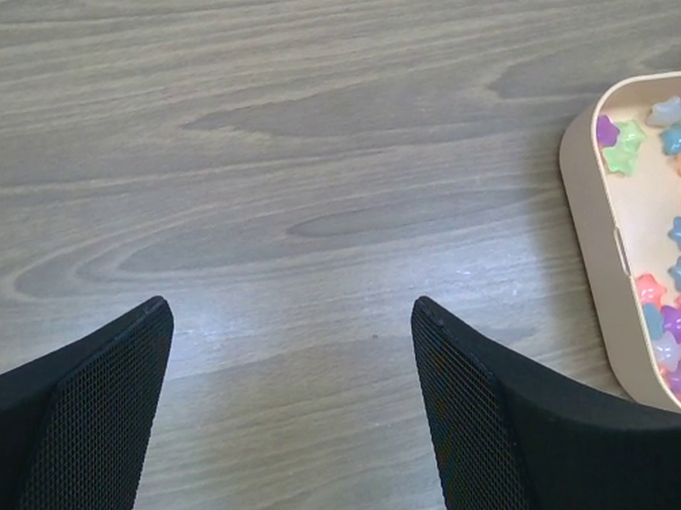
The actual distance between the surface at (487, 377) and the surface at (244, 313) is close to 21.4 cm.
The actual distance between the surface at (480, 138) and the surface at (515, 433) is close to 27.3 cm.
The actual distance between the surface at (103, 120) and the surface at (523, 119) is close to 25.5 cm.
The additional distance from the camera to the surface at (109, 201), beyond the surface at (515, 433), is 21.3 cm.
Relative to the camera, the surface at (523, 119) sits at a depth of 33.2 cm.
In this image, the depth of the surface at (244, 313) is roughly 28.9 cm.
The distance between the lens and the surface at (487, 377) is 9.0 cm.
